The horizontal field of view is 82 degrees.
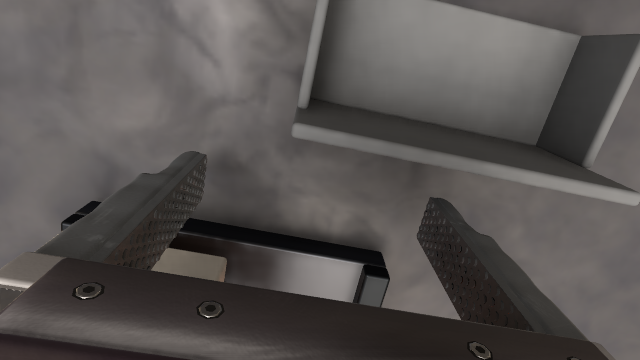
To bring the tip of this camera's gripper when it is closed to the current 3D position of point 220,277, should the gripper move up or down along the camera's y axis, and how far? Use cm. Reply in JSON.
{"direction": "down", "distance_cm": 3.7}

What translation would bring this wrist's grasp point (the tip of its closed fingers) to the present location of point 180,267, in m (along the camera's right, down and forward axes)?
(-0.062, 0.031, -0.015)

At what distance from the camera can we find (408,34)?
0.614ft

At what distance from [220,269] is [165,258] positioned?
0.026 meters

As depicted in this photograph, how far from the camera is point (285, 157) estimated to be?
0.703ft

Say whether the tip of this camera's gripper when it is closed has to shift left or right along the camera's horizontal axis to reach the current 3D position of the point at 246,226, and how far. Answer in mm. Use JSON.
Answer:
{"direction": "left", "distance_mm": 44}

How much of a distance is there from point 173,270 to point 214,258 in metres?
0.021

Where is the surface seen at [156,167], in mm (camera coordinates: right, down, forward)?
(-95, -7, 215)

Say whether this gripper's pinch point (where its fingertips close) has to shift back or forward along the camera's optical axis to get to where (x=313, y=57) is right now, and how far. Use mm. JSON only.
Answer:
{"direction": "back", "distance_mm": 32}

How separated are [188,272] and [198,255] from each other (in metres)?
0.015

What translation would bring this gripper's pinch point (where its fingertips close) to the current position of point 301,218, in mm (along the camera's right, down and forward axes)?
(-10, 15, 42)

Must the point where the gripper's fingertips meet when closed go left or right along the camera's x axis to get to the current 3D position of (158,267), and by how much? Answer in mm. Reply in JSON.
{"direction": "left", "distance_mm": 71}

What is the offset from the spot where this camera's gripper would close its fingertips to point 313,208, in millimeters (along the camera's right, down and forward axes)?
(-2, 9, 40)

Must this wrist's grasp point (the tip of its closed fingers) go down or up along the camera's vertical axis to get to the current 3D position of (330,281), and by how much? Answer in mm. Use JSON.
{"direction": "down", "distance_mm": 52}

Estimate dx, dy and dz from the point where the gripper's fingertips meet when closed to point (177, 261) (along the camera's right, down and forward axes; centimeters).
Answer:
(-6.5, 2.9, -1.2)

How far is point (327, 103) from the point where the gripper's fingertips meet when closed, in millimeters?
51

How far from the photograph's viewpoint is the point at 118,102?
202mm

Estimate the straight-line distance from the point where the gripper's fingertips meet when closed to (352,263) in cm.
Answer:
5.6

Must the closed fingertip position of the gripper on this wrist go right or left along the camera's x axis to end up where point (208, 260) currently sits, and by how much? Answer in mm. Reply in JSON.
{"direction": "left", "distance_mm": 52}

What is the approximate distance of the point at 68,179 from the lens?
216 mm
